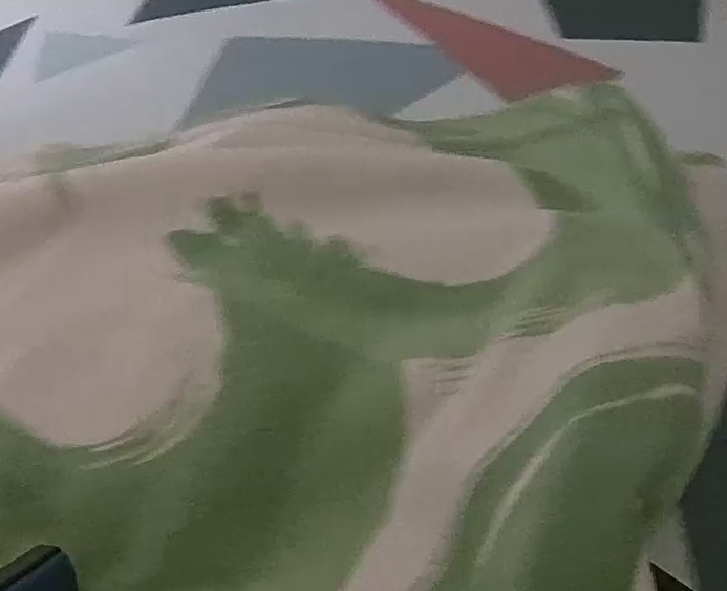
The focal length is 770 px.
Q1. quick q: the spot at pixel <643, 229> under 20 inches from the cam? Yes or no?
A1. yes

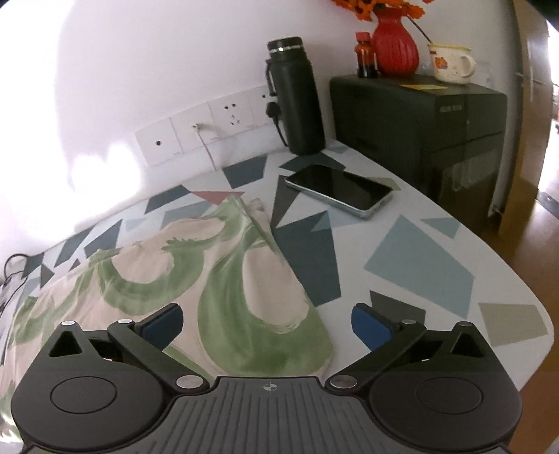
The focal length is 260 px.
Q2. quick q: the spot at pixel <374, 227> under 7 inches from the cam? Yes or no?
A2. no

